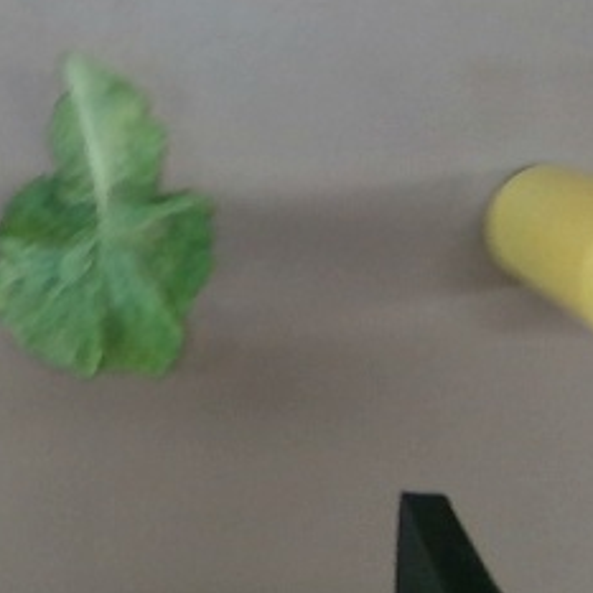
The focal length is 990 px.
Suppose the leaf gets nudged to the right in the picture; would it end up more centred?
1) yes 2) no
1) yes
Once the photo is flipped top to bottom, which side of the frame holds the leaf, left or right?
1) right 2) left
2) left
